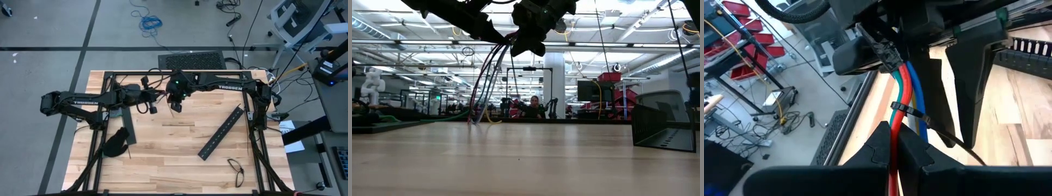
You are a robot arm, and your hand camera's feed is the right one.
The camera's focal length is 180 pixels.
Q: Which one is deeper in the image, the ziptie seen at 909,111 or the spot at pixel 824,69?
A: The spot at pixel 824,69 is the more distant one.
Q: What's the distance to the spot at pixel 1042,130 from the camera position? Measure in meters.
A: About 0.283 meters from the camera.
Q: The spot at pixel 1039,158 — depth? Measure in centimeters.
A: I'd estimate 25.9 centimeters.
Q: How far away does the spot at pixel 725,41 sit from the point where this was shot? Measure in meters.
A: About 2.018 meters.
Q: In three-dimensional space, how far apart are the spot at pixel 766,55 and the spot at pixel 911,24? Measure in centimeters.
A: approx 381.1 centimeters
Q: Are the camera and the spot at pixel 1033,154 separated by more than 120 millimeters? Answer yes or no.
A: Yes.
